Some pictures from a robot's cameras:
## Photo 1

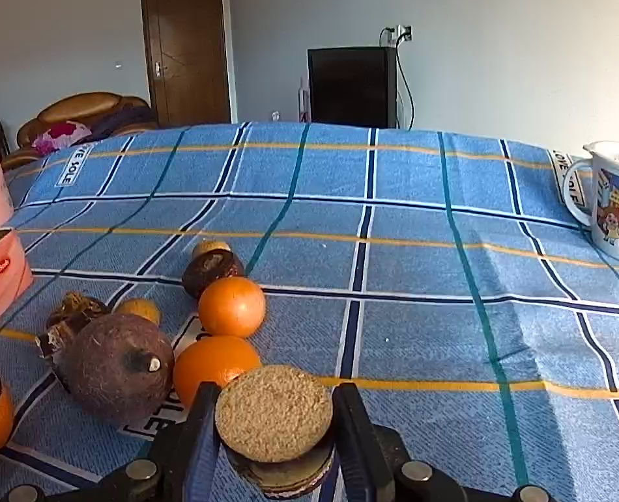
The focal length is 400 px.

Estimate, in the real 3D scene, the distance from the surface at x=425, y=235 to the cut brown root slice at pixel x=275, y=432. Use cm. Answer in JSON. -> {"answer_cm": 26.0}
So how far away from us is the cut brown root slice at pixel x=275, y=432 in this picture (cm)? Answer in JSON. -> {"answer_cm": 9.4}
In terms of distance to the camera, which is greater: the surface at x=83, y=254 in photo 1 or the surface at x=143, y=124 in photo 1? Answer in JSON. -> {"answer": "surface at x=143, y=124 in photo 1"}
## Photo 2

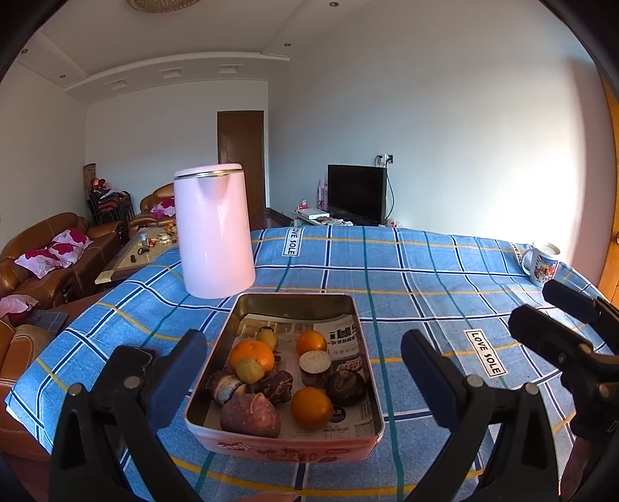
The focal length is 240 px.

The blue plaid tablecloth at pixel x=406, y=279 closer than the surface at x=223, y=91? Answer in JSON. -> {"answer": true}
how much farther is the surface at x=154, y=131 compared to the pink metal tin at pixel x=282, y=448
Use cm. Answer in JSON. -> {"answer_cm": 287.5}
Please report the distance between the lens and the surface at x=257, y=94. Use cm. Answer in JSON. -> {"answer_cm": 357.3}
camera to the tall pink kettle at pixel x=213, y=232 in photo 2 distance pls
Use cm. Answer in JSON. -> {"answer_cm": 34.5}
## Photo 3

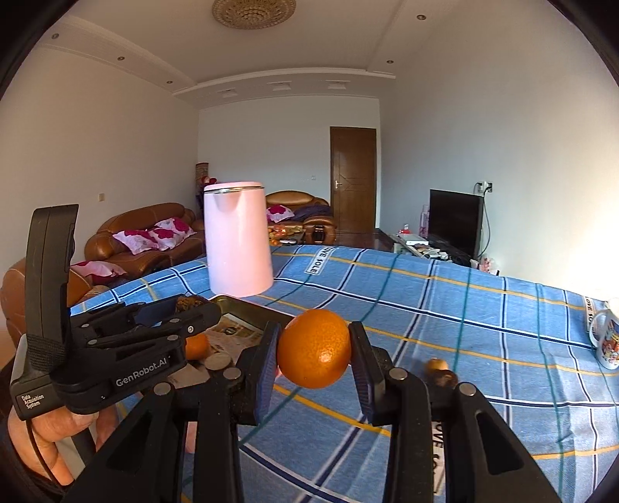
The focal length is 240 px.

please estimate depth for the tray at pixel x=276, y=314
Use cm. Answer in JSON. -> {"answer_cm": 30.5}
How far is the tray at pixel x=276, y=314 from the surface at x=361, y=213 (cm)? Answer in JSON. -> {"answer_cm": 436.5}
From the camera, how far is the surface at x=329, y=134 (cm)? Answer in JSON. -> {"answer_cm": 390.3}
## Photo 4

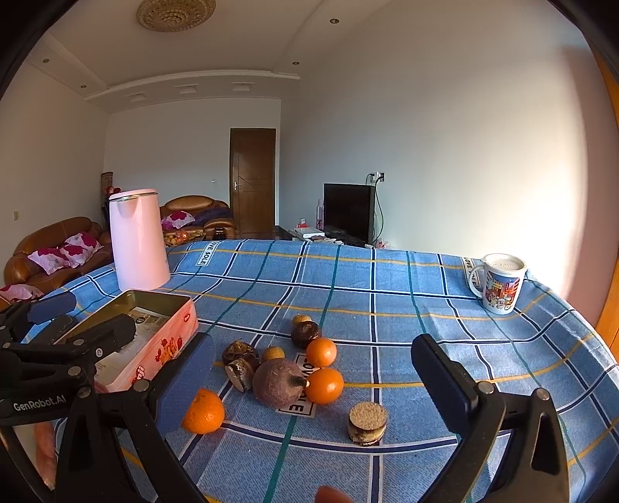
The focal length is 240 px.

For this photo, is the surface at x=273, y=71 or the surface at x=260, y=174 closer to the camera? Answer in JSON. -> {"answer": "surface at x=273, y=71"}
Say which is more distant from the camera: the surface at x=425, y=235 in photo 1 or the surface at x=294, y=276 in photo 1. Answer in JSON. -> {"answer": "surface at x=425, y=235 in photo 1"}
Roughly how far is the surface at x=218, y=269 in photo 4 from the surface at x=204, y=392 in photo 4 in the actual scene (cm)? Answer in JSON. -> {"answer_cm": 37.0}
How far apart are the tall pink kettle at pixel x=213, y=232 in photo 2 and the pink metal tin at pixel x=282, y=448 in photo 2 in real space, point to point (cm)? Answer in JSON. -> {"answer_cm": 30.7}
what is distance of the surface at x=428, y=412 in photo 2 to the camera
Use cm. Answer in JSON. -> {"answer_cm": 17.4}
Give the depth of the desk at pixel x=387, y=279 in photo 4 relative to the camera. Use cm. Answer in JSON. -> {"answer_cm": 46.3}
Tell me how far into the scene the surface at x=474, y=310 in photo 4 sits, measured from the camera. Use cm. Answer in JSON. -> {"answer_cm": 36.6}
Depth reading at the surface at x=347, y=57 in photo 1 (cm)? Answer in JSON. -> {"answer_cm": 173.1}
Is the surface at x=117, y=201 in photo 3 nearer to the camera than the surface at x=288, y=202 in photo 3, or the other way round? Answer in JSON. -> {"answer": "surface at x=117, y=201 in photo 3"}
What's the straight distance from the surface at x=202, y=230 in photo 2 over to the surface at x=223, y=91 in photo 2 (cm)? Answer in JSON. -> {"answer_cm": 445.1}
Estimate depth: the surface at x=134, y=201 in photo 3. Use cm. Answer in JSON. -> {"answer_cm": 248.6}
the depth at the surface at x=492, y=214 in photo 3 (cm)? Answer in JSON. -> {"answer_cm": 128.8}
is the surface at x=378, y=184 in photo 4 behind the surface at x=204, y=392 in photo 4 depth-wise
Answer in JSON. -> {"answer": true}
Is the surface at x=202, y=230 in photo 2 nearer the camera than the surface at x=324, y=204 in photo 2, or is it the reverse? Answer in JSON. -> {"answer": "surface at x=202, y=230 in photo 2"}
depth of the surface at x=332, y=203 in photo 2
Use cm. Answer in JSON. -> {"answer_cm": 224.2}
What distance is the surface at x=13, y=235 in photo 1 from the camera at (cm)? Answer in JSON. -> {"answer_cm": 24.9}
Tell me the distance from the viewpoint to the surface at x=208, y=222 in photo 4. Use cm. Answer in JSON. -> {"answer_cm": 320.4}
